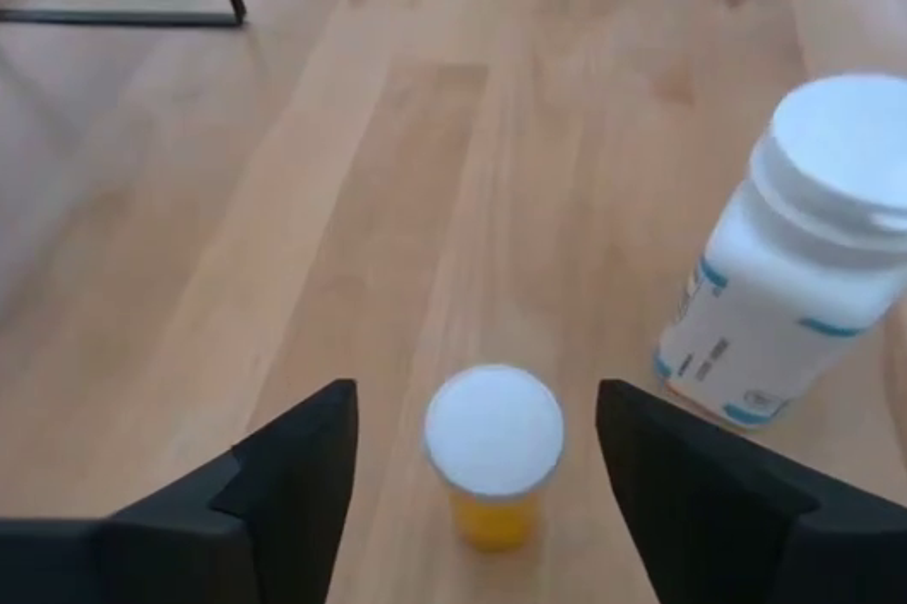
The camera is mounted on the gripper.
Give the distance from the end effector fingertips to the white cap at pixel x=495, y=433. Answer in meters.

0.006 m

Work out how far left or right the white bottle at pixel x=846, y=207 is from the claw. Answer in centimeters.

right by 7.0 cm

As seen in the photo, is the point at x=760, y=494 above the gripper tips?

no

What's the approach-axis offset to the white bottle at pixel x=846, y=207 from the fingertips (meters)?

0.007 m

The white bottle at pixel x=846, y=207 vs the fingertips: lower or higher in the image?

higher

